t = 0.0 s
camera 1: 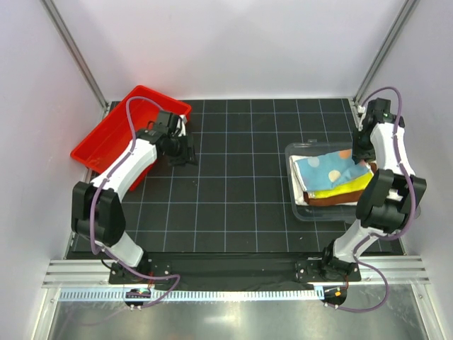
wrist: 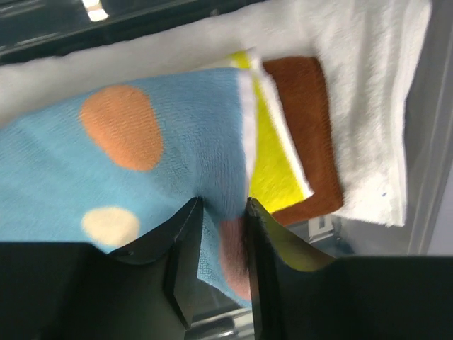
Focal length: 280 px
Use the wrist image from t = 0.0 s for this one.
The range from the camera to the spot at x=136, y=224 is 19.0cm.
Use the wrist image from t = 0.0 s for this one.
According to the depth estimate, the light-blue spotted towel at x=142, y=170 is 16.0cm from the camera.
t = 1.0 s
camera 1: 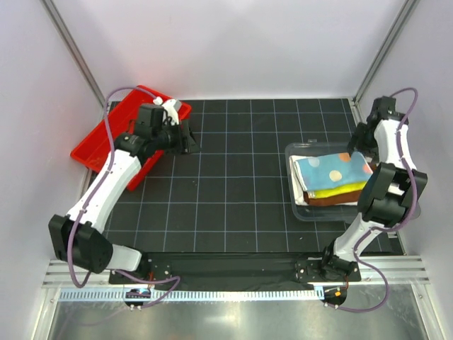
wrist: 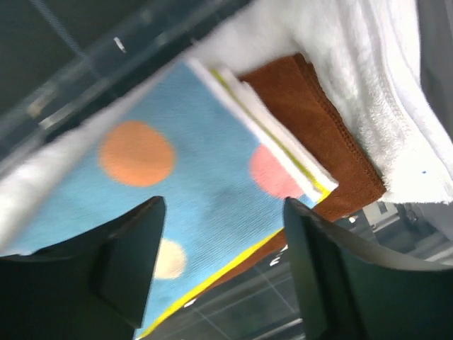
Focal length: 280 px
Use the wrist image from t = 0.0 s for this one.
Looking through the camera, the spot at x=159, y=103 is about 14.3cm away.
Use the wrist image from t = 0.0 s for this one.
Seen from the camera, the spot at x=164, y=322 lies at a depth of 7.0cm.
